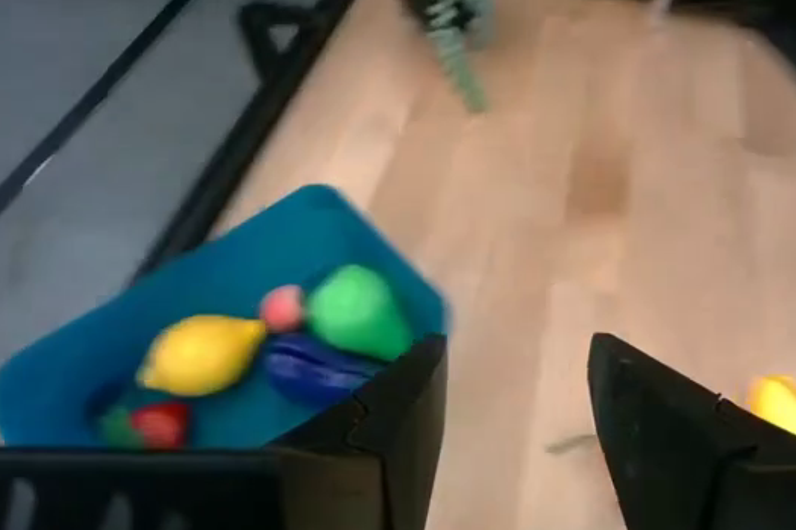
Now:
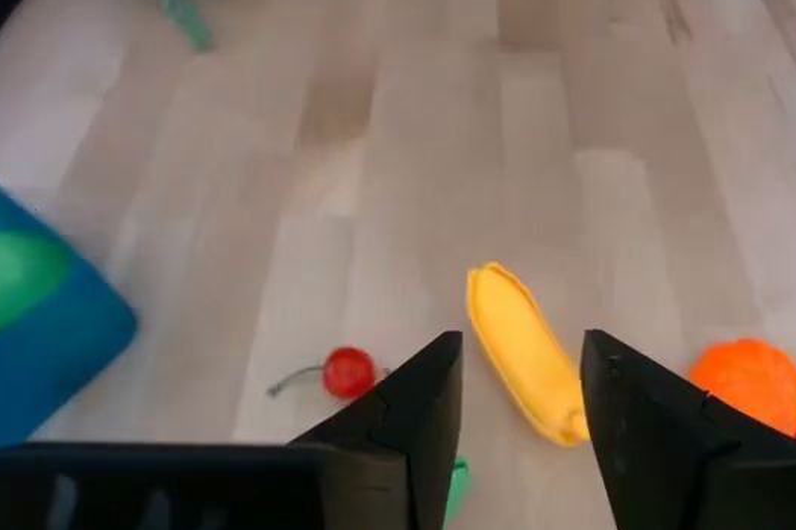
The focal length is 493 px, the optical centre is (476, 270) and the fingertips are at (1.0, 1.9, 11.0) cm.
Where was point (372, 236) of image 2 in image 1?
[634, 316]
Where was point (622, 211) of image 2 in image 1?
out of view
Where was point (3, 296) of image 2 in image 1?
[359, 326]
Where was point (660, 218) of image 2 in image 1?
out of view
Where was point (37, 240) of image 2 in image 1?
[375, 275]
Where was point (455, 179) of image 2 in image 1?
[709, 273]
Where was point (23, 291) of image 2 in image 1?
[374, 325]
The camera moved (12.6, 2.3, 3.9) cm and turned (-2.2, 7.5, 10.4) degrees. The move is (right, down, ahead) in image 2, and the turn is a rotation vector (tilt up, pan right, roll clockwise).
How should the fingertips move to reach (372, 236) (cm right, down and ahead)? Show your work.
Same point in image 1: (634, 316)
Lens distortion: small
With the camera's turn undone = (634, 316) rotated by (2.2, -7.5, -10.4) degrees = (569, 273)
Shift in x = 569 - 372 = 197 px
Pixels from centre = 569 - 476 = 93 px
Depth = (focal length × move right - pixels from centre × move ahead) / shift = (493 × 12.6 - 93 × 3.9) / 197 = (6211.8 - 362.7) / 197 = 5849.1 / 197 = 29.7 cm
Right of the camera = (x - centre x) × depth / focal length = (372 - 476) × 29.7 / 493 = -6.3 cm
Down from the camera = (y - centre y) × depth / focal length = (236 - 270) × 29.7 / 493 = -2.0 cm
Offset = (right, down, depth) - fingertips = (-6.3, -2.0, 29.7) - (1.0, 1.9, 11.0) = (-7.3, -3.9, 18.7) cm
Would closing now pinch that exact spot? no
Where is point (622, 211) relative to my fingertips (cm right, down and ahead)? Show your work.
Same point in image 1: out of view, so can't triangulate
Estimated depth ≈ 30.7 cm
Right of the camera = (x - centre x) × depth / focal length = (622 - 476) × 30.7 / 493 = 9.1 cm
Down from the camera = (y - centre y) × depth / focal length = (211 - 270) × 30.7 / 493 = -3.7 cm
Offset = (right, down, depth) - fingertips = (9.1, -3.7, 30.7) - (1.0, 1.9, 11.0) = (8.1, -5.6, 19.7) cm
Would closing now pinch that exact spot? no
